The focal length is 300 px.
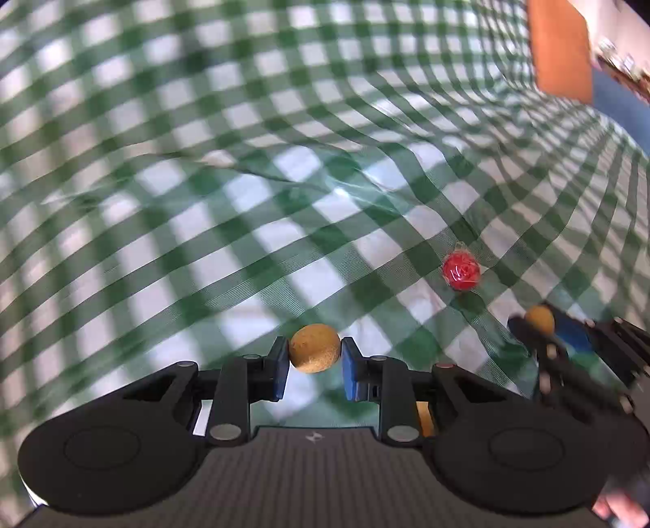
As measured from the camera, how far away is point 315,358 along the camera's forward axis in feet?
0.451

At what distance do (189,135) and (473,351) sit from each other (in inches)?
13.41

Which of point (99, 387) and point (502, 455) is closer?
point (502, 455)

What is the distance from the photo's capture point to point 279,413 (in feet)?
0.568

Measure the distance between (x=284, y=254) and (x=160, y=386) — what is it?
0.562 ft

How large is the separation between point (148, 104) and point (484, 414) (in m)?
0.377

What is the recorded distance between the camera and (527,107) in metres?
0.433

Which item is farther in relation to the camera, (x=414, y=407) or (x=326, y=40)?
(x=326, y=40)

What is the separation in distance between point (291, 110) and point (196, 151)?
0.130 m

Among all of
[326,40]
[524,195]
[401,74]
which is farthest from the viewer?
[401,74]

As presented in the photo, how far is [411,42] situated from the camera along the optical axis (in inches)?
14.50

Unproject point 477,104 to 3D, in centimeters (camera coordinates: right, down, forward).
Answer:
(27.3, -28.3, 40.3)

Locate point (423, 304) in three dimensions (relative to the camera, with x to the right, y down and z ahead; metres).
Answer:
(0.080, 0.025, 0.216)

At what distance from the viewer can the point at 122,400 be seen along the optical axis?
63 mm

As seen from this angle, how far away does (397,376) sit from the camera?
3.49 inches

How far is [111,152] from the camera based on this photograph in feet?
0.806

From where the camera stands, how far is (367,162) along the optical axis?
27.0 centimetres

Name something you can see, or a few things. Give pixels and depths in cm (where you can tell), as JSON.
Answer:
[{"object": "orange cushion", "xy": [561, 49]}, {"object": "green-checked cloth", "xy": [171, 228], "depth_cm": 25.9}, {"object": "red fruit", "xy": [461, 271], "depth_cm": 21.5}, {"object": "yellow-orange fruit", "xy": [539, 319]}, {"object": "tan round fruit", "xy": [314, 352], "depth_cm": 13.8}]
